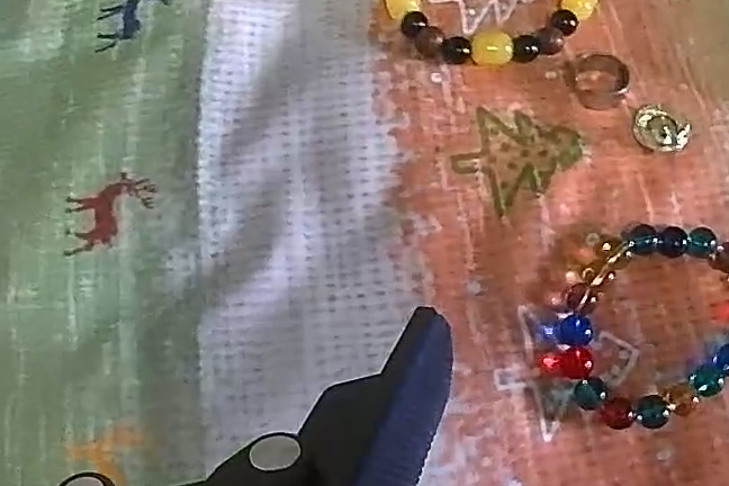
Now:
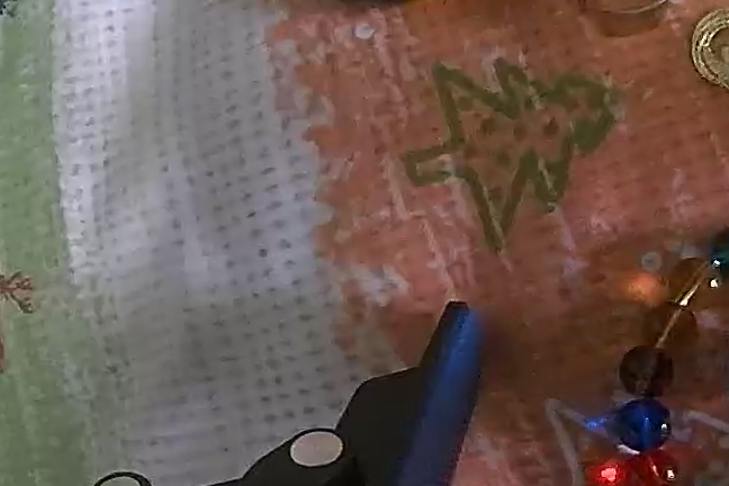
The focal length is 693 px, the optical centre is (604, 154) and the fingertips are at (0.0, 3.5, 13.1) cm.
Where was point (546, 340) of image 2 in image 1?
[525, 271]
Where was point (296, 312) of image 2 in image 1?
[365, 235]
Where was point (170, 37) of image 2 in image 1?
[297, 51]
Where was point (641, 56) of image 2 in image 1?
[603, 123]
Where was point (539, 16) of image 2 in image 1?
[545, 89]
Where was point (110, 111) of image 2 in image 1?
[246, 89]
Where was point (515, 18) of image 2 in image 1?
[530, 88]
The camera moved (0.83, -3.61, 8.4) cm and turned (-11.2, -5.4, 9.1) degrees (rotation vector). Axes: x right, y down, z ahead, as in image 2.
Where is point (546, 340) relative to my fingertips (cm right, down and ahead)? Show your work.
Same point in image 1: (525, 271)
Lens distortion: small
Corrected for the turn = (525, 271) rotated by (11.2, 5.4, -9.1) degrees = (600, 140)
Disparity in y = 140 - 340 = -200 px
Pixels from centre = 140 - 154 = -14 px
Depth = (focal length · move down - pixels from centre · move ahead) / disparity = (693 · (-3.61) - (-14) · 8.4) / (-200) = (-2501.73 - (-117.6)) / (-200) = -2384.13 / (-200) = 11.9 cm
Right of the camera = (x - centre x) · depth / focal length = (546 - 604) · 11.9 / 693 = -1.0 cm
Down from the camera = (y - centre y) · depth / focal length = (340 - 154) · 11.9 / 693 = 3.2 cm
From the fingertips = (right, down, depth) - fingertips = (-1.0, 3.2, 11.9) - (0.0, 3.5, 13.1) = (-1.0, -0.3, -1.2) cm
Would closing now pinch that exact spot? yes
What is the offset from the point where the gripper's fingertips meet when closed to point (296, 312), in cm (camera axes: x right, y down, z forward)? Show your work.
Same point in image 1: (365, 235)
Lens distortion: large, but it has little effect on this depth
Corrected for the turn = (365, 235) rotated by (11.2, 5.4, -9.1) degrees = (442, 130)
Disparity in y = 130 - 312 = -182 px
Pixels from centre = 130 - 154 = -24 px
Depth = (focal length · move down - pixels from centre · move ahead) / disparity = (693 · (-3.61) - (-24) · 8.4) / (-182) = (-2501.73 - (-201.6)) / (-182) = -2300.13 / (-182) = 12.6 cm
Right of the camera ≈ -6.2 cm
Down from the camera ≈ 3.1 cm
From the fingertips = (right, down, depth) - fingertips = (-6.2, 3.1, 12.6) - (0.0, 3.5, 13.1) = (-6.2, -0.4, -0.5) cm
Would closing now pinch that exact spot? no
